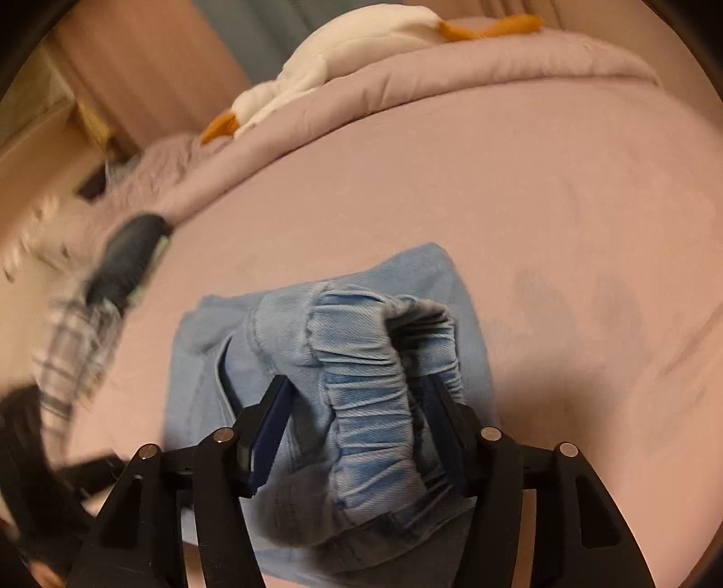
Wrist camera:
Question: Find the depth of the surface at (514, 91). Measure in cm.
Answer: Depth: 26.4 centimetres.

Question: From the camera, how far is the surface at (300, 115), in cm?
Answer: Depth: 41.1 centimetres.

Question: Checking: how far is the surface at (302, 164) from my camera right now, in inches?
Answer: 14.7 inches, roughly.

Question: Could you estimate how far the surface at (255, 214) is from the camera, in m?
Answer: Estimated at 0.344 metres.

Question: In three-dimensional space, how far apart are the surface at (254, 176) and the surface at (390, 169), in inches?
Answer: About 12.9 inches, straight-line.

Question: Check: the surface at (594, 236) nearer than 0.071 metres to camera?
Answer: No

